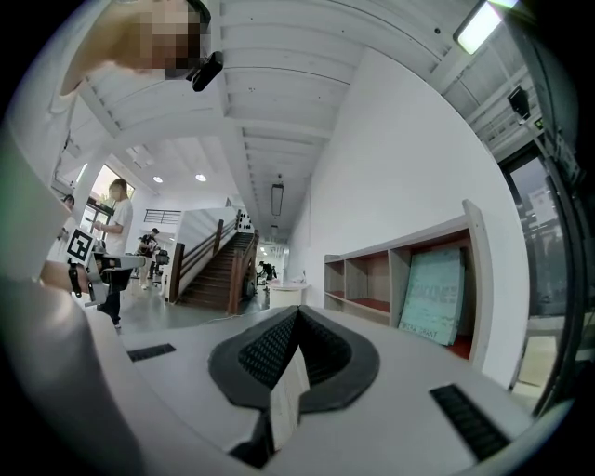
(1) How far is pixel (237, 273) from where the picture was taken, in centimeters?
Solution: I'd say 271.7 centimeters.
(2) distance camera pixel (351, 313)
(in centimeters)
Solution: Estimated at 78.9 centimeters.
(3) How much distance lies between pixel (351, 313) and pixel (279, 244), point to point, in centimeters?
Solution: About 551.4 centimeters, straight-line.
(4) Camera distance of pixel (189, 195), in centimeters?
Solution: It's roughly 503.1 centimeters from the lens.
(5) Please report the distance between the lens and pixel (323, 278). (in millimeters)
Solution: 1409 millimeters.
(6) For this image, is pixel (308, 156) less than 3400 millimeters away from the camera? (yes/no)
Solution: Yes.
